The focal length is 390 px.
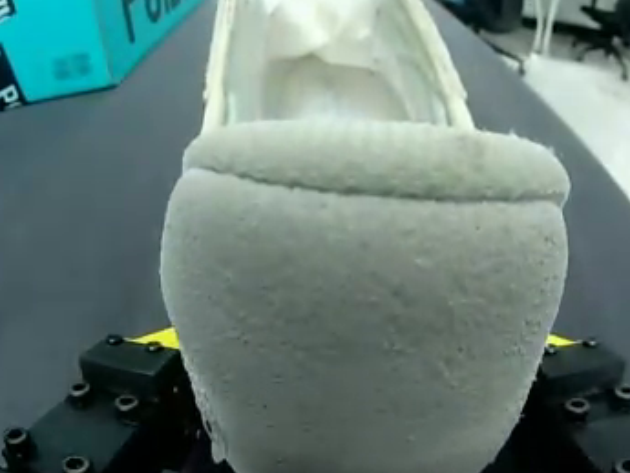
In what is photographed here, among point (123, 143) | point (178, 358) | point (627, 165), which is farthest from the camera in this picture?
point (627, 165)

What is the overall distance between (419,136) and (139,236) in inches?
6.82

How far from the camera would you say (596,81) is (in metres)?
2.025

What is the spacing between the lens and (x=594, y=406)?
0.198ft

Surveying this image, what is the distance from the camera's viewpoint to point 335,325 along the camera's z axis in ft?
0.184

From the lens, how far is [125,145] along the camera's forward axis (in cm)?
25.0

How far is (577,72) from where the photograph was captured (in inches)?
83.36

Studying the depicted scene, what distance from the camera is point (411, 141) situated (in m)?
0.052

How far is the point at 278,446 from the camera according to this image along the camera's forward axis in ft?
0.216

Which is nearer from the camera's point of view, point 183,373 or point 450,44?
point 183,373

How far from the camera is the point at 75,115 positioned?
0.953 feet

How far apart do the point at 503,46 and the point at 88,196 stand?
2.880 m

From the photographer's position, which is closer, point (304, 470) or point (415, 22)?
point (304, 470)

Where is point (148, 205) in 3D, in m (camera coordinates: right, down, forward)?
(-0.094, -0.015, 0.204)

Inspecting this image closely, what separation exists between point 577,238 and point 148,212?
23.2cm

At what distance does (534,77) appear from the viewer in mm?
2000

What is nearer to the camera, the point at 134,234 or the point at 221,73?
the point at 221,73

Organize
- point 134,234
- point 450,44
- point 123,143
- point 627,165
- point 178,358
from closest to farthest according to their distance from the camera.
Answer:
point 178,358 < point 134,234 < point 123,143 < point 450,44 < point 627,165

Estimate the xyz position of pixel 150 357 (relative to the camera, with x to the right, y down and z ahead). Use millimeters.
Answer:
(-38, 29, 81)

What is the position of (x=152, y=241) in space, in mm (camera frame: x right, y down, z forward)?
(-83, 5, 185)

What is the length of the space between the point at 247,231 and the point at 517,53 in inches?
113.55

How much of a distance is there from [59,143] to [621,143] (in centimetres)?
220.6

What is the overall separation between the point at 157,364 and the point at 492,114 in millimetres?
273
